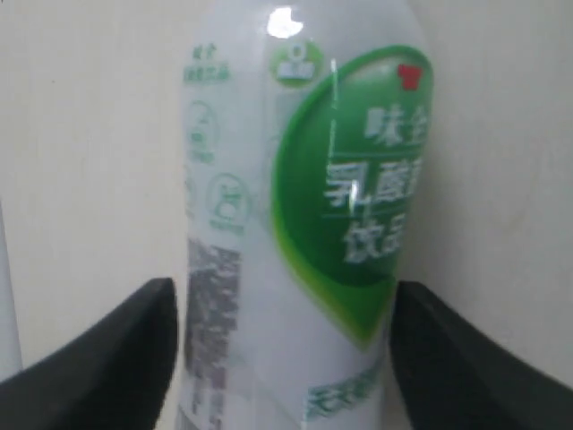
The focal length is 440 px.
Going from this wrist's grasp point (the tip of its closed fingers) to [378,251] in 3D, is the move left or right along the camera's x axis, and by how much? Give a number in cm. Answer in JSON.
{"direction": "right", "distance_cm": 1.9}

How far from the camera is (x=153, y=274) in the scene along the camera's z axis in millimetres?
203

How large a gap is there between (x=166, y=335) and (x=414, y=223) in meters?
0.080

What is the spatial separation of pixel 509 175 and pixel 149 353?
103 millimetres

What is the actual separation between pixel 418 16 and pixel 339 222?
0.074m

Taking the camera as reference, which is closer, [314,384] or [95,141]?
[314,384]

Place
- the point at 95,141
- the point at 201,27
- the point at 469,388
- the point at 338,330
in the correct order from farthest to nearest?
the point at 95,141
the point at 201,27
the point at 338,330
the point at 469,388

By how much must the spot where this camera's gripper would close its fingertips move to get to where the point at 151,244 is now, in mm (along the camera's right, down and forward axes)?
(-62, -10, 82)

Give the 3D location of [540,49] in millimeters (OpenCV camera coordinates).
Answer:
(66, -38, 116)

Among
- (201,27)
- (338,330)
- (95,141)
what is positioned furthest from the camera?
(95,141)

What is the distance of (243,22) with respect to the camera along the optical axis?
93 millimetres

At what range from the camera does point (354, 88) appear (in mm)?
87

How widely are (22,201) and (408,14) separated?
227 millimetres

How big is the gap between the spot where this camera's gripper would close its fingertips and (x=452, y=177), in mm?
61

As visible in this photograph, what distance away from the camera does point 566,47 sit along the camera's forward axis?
0.113 m

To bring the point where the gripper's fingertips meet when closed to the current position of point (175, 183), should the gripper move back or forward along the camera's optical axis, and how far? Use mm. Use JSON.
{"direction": "forward", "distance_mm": 69}

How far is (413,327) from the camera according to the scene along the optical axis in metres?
0.102

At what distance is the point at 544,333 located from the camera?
0.123 metres

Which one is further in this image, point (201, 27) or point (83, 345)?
point (201, 27)

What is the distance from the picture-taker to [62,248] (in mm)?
237

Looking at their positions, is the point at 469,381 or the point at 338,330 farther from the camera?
the point at 338,330

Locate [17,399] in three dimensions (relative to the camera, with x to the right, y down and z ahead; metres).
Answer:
(-0.038, 0.029, 0.064)

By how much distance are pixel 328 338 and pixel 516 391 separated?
3.8 centimetres

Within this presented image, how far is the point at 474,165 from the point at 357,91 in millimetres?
58

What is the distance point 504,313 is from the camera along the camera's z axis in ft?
0.421

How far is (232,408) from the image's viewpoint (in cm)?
10.3

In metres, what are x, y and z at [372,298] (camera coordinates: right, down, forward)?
(0.020, 0.023, 0.100)
